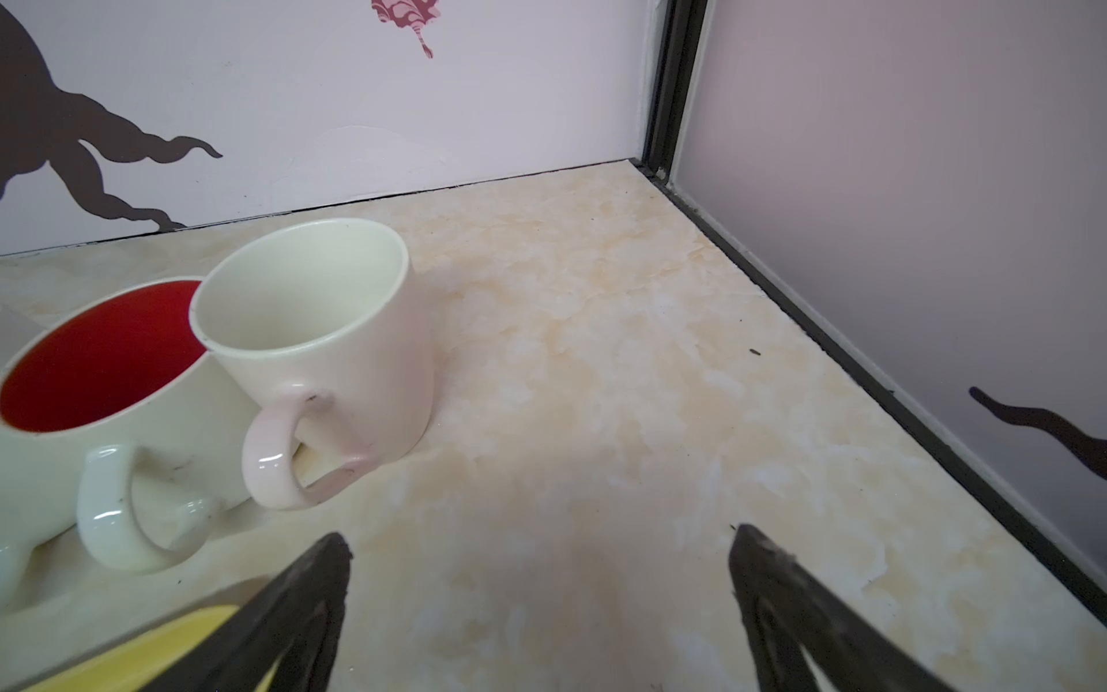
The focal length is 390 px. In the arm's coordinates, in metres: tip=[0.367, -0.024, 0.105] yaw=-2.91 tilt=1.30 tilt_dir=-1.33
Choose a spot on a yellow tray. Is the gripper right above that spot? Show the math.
Yellow tray: pixel (132, 664)
Where the gripper would land: (550, 649)
Gap right in the image: about -0.163 m
Gap up in the image: about -0.007 m
Image right, in the arm's axes = (cos(yaw), sin(yaw)) = (cos(-2.91), sin(-2.91)) = (-0.973, -0.230)
Image up, in the arm's axes = (-sin(yaw), cos(yaw)) = (0.230, -0.973)
Move = gap right * image right + gap up * image up = -0.163 * (-0.973, -0.230) + (-0.007) * (0.230, -0.973) = (0.157, 0.044) m
Goal = tip + move = (0.367, -0.024) + (0.157, 0.044) = (0.524, 0.020) m
Distance to move = sqrt(0.157^2 + 0.044^2) = 0.163 m
Lined up (within 0.02 m)? 0.163 >= 0.02, so no
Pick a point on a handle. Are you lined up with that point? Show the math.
Handle: pixel (117, 541)
Where the gripper would land: (550, 649)
Gap right in the image: about -0.152 m
Gap up in the image: about 0.017 m
Image right, in the arm's axes = (cos(yaw), sin(yaw)) = (cos(-2.91), sin(-2.91)) = (-0.973, -0.230)
Image up, in the arm's axes = (-sin(yaw), cos(yaw)) = (0.230, -0.973)
Move = gap right * image right + gap up * image up = -0.152 * (-0.973, -0.230) + 0.017 * (0.230, -0.973) = (0.152, 0.018) m
Goal = tip + move = (0.367, -0.024) + (0.152, 0.018) = (0.519, -0.006) m
Distance to move = sqrt(0.152^2 + 0.018^2) = 0.153 m
Lined up (within 0.02 m)? 0.153 >= 0.02, so no
